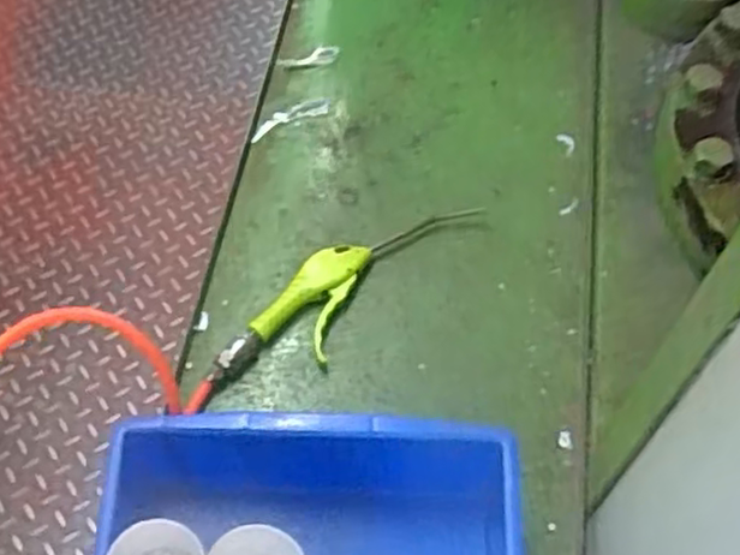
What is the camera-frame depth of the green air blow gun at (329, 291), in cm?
77.3
